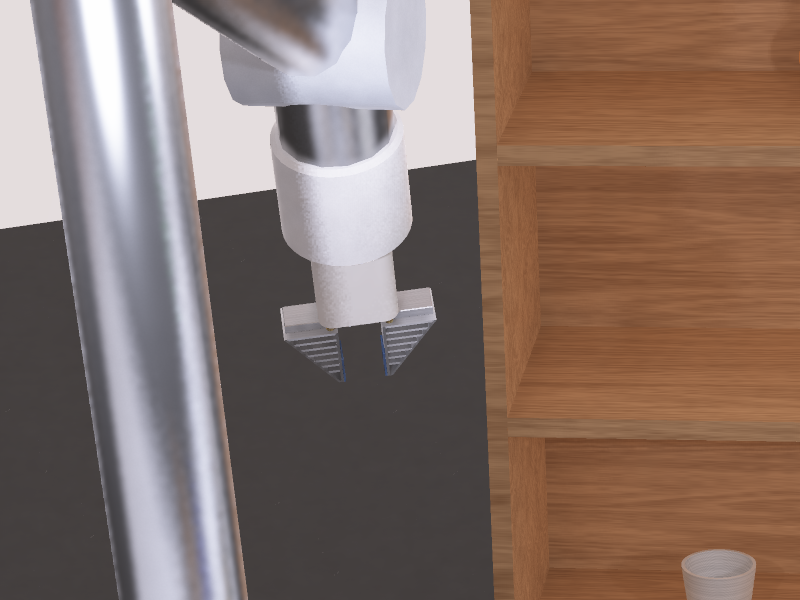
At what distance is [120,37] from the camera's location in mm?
1470

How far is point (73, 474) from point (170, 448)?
327.9 cm

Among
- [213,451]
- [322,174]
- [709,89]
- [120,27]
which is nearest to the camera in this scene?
[120,27]

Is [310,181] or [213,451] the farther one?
[310,181]

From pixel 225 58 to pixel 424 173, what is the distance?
14.533 feet

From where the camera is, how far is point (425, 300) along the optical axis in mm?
1906

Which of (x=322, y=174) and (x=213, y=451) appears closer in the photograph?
(x=213, y=451)

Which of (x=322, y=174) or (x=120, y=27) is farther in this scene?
(x=322, y=174)

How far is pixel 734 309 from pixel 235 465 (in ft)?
6.166

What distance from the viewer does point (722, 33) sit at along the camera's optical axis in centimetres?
295.7

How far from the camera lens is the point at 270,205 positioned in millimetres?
6027

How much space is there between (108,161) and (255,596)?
9.568 feet

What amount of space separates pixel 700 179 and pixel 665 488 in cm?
30.8

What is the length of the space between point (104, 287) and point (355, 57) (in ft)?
0.848

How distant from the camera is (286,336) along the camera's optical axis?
6.240 feet

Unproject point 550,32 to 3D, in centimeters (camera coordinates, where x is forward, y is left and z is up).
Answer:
(298.3, -13.7, 24.3)

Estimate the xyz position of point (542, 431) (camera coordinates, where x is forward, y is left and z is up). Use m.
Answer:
(2.856, -0.124, -0.114)

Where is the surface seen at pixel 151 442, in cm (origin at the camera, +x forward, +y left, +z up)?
(156.4, 11.8, -6.8)

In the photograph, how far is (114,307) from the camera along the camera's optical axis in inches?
60.31

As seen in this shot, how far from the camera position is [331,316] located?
1885 millimetres

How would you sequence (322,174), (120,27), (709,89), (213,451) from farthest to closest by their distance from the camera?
(709,89) > (322,174) > (213,451) > (120,27)

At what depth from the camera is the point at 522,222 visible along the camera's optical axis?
2.943m

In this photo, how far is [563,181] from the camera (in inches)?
119.20
